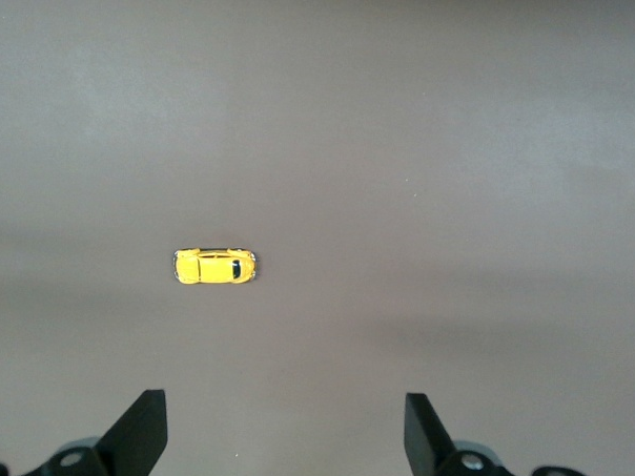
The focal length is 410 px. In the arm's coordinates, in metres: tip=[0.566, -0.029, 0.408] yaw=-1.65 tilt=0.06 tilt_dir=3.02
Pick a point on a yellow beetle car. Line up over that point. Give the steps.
Yellow beetle car: at (216, 266)
Going straight down, the gripper lands at: (305, 245)
Error right in the image: about -0.117 m
Error up in the image: about -0.021 m
Image right, in the arm's axes = (cos(yaw), sin(yaw)) = (cos(-1.65), sin(-1.65)) = (-0.079, -0.997)
Image up, in the arm's axes = (-sin(yaw), cos(yaw)) = (0.997, -0.079)
Move = error right * image right + error up * image up = -0.117 * (-0.079, -0.997) + (-0.021) * (0.997, -0.079) = (-0.012, 0.118) m
Target = tip + move = (0.566, -0.029) + (-0.012, 0.118) = (0.554, 0.089) m
Distance to move = sqrt((-0.012)^2 + 0.118^2) = 0.119 m
Lined up to begin with (within 0.02 m)? 0.119 >= 0.02, so no
